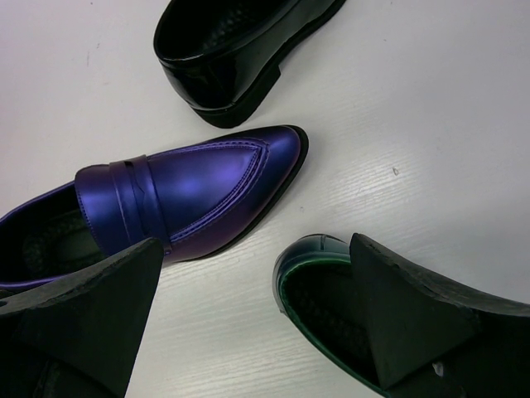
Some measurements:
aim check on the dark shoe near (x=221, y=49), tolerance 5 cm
yes
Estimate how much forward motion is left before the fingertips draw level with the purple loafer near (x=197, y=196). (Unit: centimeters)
9.5 cm
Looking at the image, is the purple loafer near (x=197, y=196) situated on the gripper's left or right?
left
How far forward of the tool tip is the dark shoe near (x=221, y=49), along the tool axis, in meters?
0.158 m
